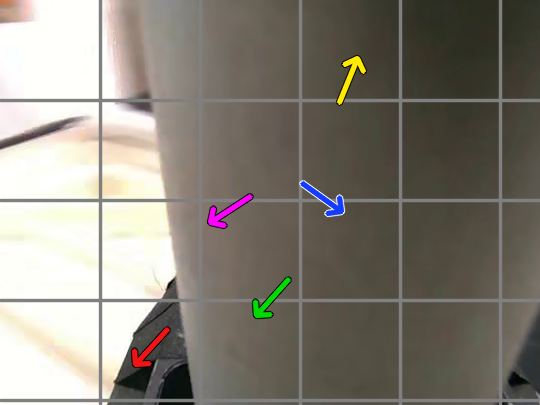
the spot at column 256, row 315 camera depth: 55 millimetres.
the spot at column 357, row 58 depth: 40 millimetres.
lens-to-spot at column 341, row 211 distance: 46 millimetres.
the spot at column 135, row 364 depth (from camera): 64 millimetres.
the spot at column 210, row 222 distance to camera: 52 millimetres.
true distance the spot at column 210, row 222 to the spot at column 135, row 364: 31 millimetres.
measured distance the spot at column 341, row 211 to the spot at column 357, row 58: 17 millimetres.
